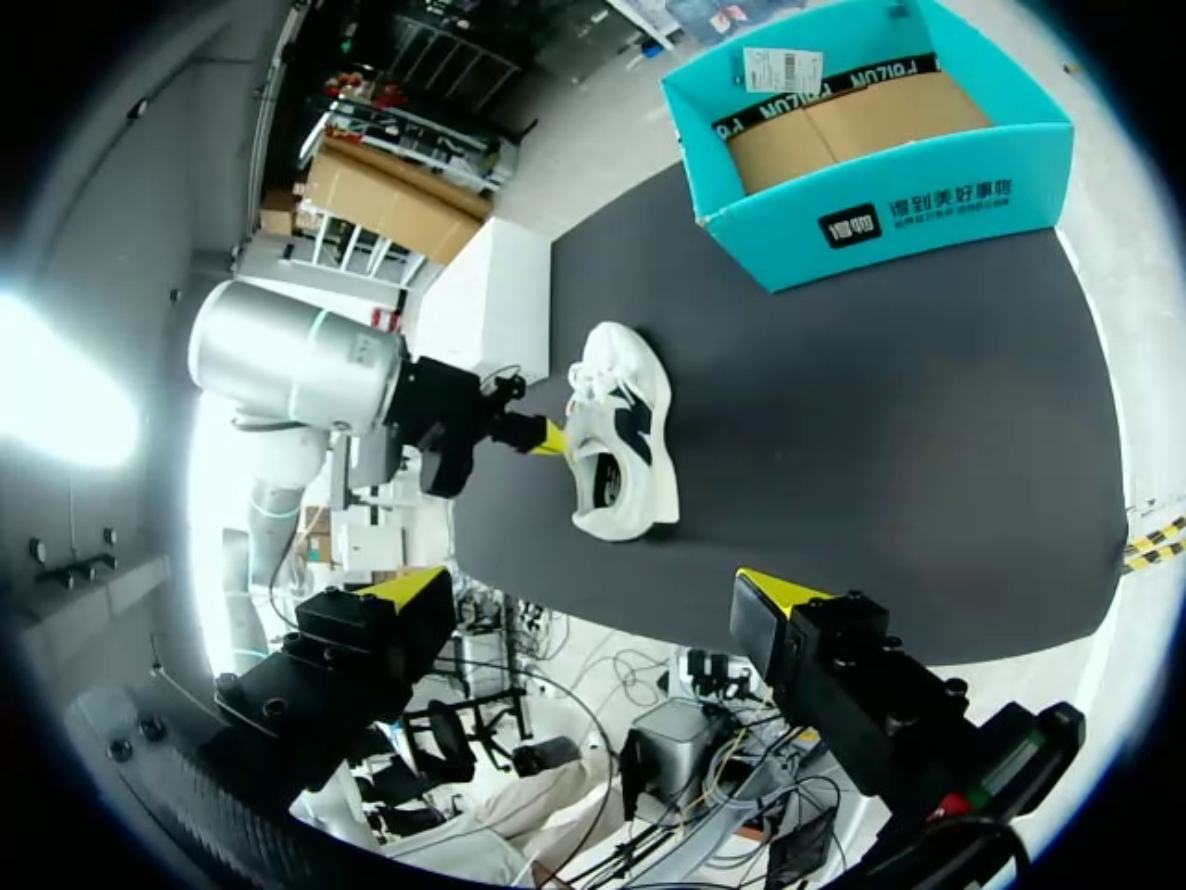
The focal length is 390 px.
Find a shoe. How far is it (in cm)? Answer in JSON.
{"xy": [616, 453], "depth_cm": 43.1}
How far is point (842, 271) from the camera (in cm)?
33.0
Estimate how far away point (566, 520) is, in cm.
61.5
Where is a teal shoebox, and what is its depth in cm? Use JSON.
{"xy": [834, 208], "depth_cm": 24.2}
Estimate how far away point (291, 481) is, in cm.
28.5
